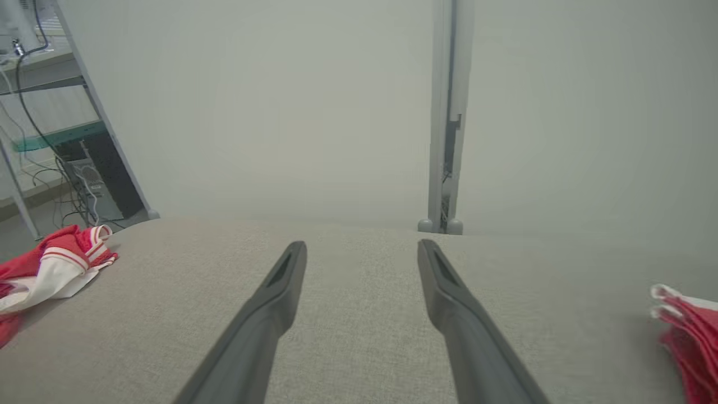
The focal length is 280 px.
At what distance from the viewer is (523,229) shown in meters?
0.689

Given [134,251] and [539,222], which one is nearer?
[134,251]

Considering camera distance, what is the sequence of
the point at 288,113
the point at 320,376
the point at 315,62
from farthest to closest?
the point at 288,113 > the point at 315,62 > the point at 320,376

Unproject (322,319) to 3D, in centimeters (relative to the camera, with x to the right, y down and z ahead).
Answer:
(-3.8, 10.3, 29.5)

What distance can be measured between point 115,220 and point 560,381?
2.047m

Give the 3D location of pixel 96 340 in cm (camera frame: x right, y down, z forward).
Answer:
(-29.3, 13.2, 29.9)

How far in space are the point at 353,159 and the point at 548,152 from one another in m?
0.445

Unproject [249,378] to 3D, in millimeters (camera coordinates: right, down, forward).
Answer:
(-23, 34, 59)

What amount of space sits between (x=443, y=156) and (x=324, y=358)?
21.87 inches

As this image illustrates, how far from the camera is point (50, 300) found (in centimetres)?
37.1

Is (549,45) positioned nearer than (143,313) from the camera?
No

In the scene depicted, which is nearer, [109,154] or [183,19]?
[183,19]

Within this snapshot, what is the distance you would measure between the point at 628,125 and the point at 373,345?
2.167 ft

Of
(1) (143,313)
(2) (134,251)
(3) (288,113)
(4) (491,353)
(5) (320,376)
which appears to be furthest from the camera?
(3) (288,113)

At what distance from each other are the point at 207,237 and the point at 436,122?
1.746ft

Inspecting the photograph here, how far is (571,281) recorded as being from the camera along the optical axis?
0.321 m

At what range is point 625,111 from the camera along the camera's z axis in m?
0.516

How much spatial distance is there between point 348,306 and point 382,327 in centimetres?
4.8

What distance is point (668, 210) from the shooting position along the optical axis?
571 millimetres

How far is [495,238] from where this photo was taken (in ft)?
1.407

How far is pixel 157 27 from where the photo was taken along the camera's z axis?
2.208 feet

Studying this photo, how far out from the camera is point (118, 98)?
80.3cm

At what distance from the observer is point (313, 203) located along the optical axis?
0.815 metres
